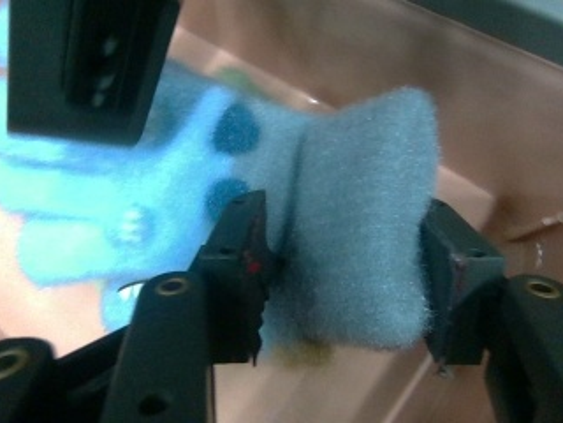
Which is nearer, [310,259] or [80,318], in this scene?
[310,259]

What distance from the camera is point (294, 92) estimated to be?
17.8 cm

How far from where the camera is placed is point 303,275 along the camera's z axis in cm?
9.4

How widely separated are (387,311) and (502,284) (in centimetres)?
2.2

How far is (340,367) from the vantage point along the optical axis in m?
0.15

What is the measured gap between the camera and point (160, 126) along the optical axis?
11.0 cm

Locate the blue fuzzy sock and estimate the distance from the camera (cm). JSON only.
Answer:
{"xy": [366, 231], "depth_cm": 8.5}

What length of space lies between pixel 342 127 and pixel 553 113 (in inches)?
2.06

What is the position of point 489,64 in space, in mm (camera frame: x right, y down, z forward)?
(52, -36, 92)

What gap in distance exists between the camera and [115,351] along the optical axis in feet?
0.22

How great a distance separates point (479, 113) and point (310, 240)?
0.07 meters

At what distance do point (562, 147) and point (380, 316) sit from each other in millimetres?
70

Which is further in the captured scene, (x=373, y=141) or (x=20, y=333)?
(x=20, y=333)

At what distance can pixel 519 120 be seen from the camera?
101 millimetres

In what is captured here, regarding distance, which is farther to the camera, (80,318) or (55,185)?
(80,318)

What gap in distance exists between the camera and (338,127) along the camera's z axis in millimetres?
101

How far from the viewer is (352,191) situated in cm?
9.1

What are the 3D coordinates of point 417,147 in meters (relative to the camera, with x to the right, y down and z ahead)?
(0.033, -0.016, 0.092)
